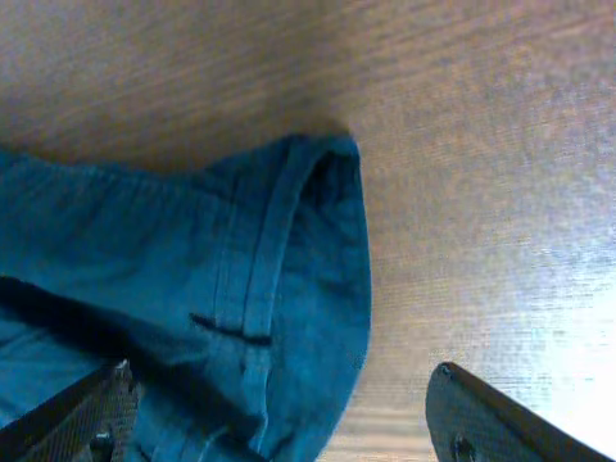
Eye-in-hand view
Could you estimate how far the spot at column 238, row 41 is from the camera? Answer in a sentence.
The camera is separated from the spot at column 238, row 41 by 186 mm.
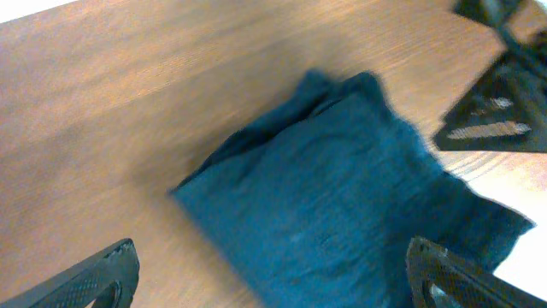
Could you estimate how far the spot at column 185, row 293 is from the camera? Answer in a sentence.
The camera is separated from the spot at column 185, row 293 by 272 mm.
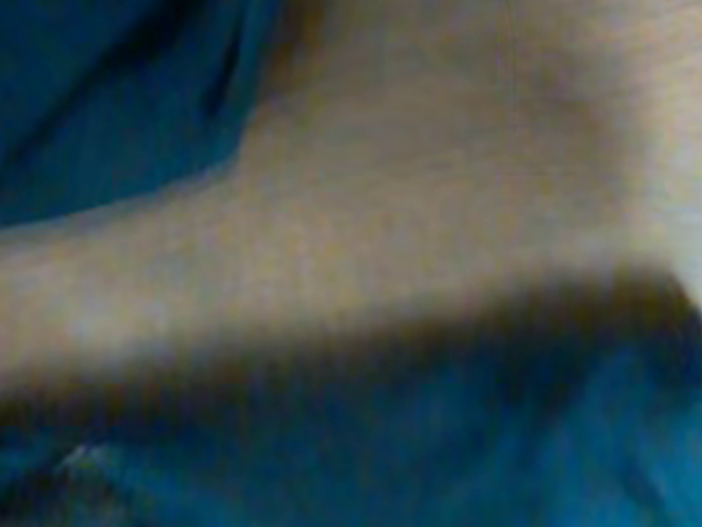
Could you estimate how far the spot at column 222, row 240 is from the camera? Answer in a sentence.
The camera is separated from the spot at column 222, row 240 by 157 mm.
